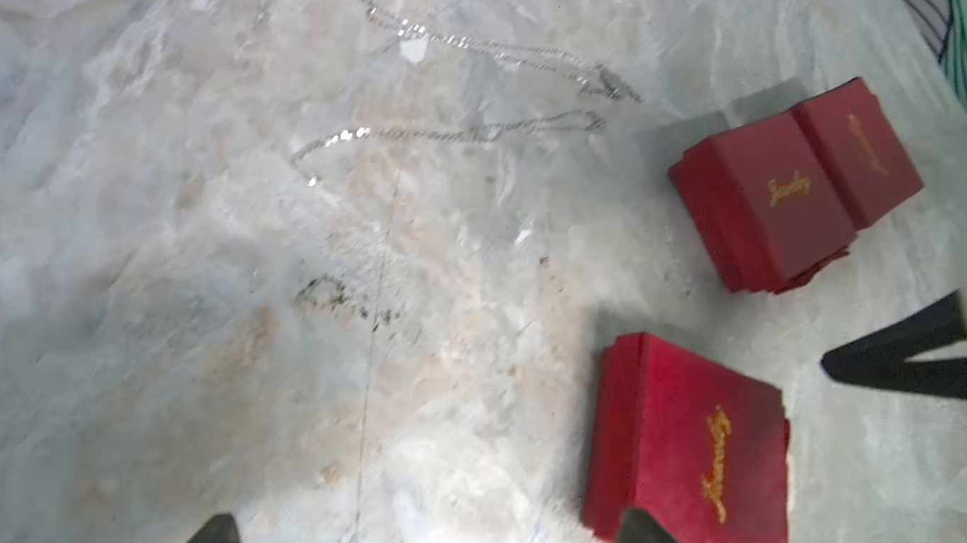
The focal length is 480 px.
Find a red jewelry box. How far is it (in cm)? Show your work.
Pixel: (752, 183)
Opposite edges: (702, 237), (826, 176)
Apparent span = √((826 - 702)² + (237 - 176)²) = 138 px
True span ≈ 8.4 cm
Depth = focal length · true span / apparent span = 480 · 8.4 / 138 = 29.2 cm
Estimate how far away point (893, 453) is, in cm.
29.9
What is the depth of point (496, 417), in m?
0.22
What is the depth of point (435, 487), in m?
0.20
